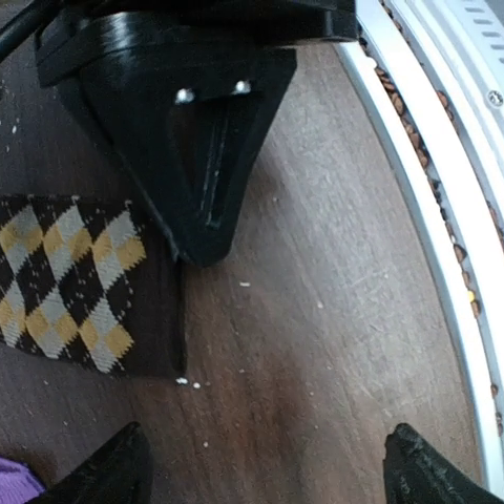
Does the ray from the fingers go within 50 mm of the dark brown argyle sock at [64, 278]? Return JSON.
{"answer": false}
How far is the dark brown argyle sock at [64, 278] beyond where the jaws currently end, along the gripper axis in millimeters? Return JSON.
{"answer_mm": 68}
